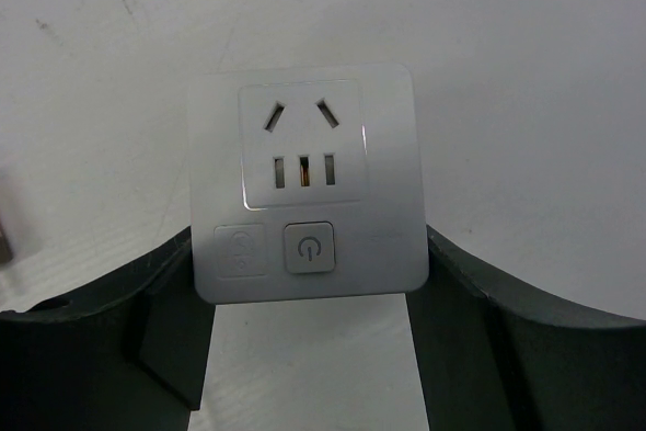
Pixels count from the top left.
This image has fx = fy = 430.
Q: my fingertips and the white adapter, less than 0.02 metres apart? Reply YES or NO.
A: NO
